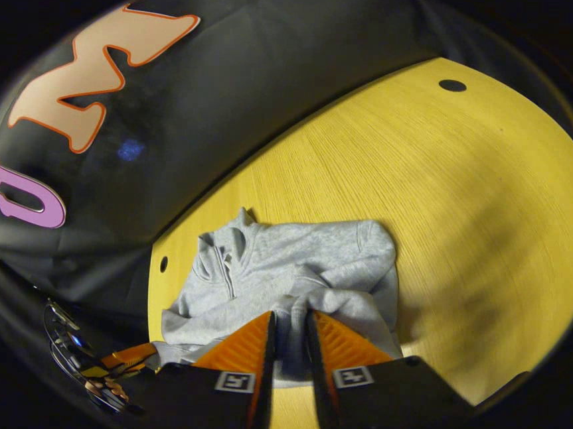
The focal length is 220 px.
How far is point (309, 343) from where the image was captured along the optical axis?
0.10 metres

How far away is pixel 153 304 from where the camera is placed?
48.9 cm

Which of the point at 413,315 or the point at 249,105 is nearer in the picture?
the point at 413,315

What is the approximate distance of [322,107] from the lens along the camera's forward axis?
39.6cm

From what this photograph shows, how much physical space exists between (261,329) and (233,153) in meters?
0.40

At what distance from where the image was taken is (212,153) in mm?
401

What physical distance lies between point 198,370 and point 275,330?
64 mm

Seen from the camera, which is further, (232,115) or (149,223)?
(149,223)

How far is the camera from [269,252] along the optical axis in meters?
0.29

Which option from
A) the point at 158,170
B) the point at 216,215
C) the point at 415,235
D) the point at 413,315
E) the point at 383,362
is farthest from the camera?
the point at 216,215

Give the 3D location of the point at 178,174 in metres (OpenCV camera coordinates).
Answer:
(-0.229, -0.101, 0.408)

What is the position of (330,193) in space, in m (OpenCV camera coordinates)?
(0.064, -0.034, 0.305)

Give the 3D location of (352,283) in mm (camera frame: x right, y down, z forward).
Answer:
(66, 78, 196)

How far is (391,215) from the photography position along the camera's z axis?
235mm

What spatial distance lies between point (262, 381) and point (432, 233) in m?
0.23

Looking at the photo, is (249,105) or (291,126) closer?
(249,105)

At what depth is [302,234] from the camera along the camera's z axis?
0.906ft

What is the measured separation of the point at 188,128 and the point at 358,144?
0.29 meters

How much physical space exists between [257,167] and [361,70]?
32.9 centimetres

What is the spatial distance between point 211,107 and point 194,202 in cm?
31.3

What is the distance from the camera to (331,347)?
0.287ft

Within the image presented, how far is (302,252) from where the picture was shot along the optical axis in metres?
0.26

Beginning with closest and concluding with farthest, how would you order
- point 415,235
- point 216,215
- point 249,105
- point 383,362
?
point 383,362
point 415,235
point 249,105
point 216,215
